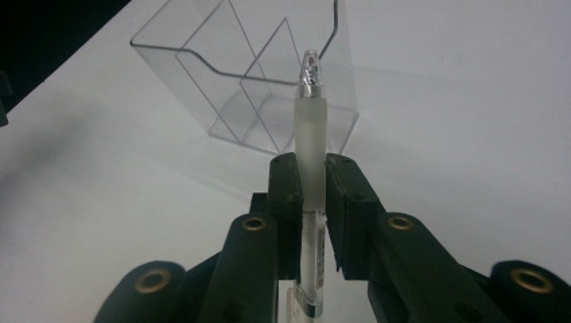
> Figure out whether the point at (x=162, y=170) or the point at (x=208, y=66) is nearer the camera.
the point at (x=208, y=66)
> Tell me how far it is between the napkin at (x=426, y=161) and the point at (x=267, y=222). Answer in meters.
no napkin in this image
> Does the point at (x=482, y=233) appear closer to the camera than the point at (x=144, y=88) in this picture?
yes
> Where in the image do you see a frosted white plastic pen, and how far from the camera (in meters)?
(x=310, y=143), 0.101 m
